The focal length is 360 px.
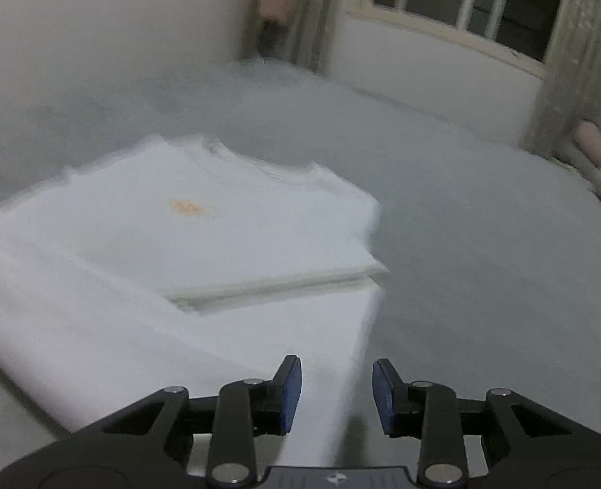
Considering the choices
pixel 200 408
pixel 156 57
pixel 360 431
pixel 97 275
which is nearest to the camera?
pixel 200 408

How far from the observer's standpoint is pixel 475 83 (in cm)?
205.4

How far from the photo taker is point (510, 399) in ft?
0.259

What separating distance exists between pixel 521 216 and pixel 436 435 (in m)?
0.563

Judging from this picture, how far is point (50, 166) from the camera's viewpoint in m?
0.373

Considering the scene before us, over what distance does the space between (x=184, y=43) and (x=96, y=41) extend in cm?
64.6

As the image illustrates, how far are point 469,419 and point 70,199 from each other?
366 mm

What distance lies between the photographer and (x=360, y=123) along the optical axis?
31.27 inches

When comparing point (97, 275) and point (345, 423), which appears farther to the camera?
point (97, 275)

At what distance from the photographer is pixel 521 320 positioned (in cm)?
27.5

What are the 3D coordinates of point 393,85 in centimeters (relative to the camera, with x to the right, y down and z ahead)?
(60.8, -109.6, 226.4)

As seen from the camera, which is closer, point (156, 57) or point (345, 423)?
point (345, 423)

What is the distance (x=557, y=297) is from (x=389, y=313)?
22.5 cm

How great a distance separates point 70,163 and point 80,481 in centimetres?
45.1

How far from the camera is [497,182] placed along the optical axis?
0.642 m

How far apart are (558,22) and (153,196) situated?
270.1 cm

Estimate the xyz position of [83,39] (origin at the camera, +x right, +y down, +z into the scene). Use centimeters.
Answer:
(-94.2, -89.1, 116.6)

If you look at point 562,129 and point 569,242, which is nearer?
point 569,242

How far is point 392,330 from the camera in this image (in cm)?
24.0

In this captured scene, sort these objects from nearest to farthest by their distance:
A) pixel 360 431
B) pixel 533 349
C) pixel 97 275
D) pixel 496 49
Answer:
pixel 360 431, pixel 97 275, pixel 533 349, pixel 496 49

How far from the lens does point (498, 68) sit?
1948mm

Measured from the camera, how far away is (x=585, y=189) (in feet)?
3.103

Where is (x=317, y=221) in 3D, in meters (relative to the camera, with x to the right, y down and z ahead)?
(0.015, -0.021, 0.336)
